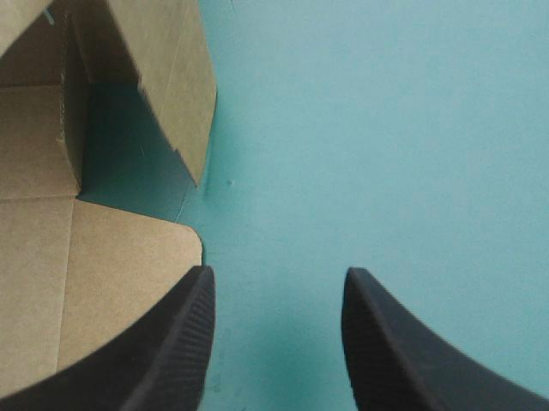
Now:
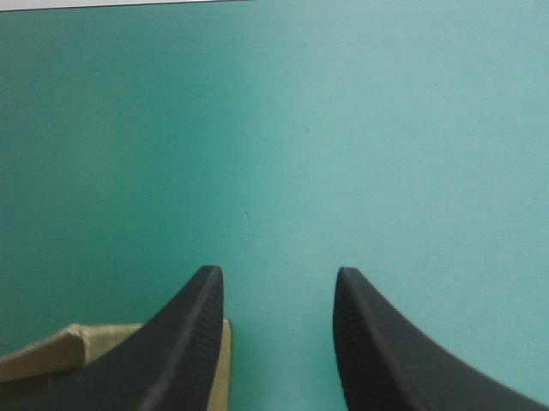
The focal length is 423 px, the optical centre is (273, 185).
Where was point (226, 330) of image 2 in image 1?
[215, 83]
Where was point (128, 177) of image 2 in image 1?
out of view
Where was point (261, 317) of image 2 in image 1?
[246, 77]
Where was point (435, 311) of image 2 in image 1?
[394, 69]
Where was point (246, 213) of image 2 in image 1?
[232, 0]
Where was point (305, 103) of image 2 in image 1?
out of view
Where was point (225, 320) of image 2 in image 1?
[214, 78]
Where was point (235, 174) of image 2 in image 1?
out of view
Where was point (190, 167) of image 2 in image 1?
out of view
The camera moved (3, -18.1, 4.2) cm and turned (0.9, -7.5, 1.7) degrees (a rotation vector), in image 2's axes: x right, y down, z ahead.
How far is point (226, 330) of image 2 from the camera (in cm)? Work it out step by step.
In image 1: (215, 83)
Lens distortion: small
Corrected for the turn = (215, 83) rotated by (-0.9, 7.5, -1.7) degrees = (268, 92)
Disparity in y = 92 − 330 = -238 px
Pixels from centre = 92 − 185 = -93 px
Depth = (focal length × move down − pixels from centre × move ahead) / disparity = (423 × (-18.1) − (-93) × 4.2) / (-238) = (-7656.3 − (-390.6)) / (-238) = -7265.7 / (-238) = 30.5 cm
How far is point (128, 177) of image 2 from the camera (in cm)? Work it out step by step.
In image 1: out of view, so can't triangulate
Depth by eye ≈ 36.8 cm
